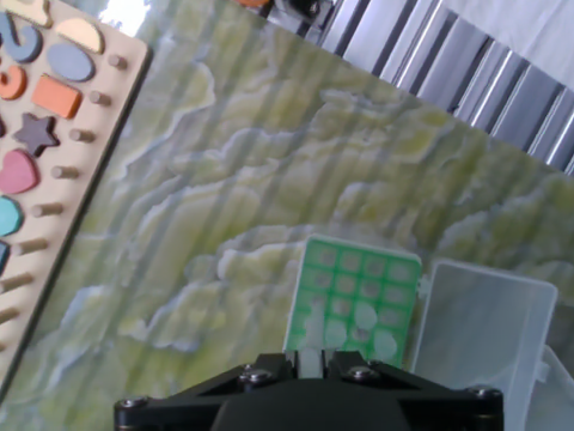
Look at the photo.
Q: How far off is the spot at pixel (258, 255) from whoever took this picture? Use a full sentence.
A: The z-distance from the camera to the spot at pixel (258, 255) is 53 centimetres.
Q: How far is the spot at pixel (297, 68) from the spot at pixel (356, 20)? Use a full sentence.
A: A string stretched from the spot at pixel (297, 68) to the spot at pixel (356, 20) would measure 7 centimetres.
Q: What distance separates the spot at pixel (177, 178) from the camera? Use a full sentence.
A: Looking through the camera, the spot at pixel (177, 178) is about 53 centimetres away.
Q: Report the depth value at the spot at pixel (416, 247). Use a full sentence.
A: The distance between the camera and the spot at pixel (416, 247) comes out to 51 centimetres.
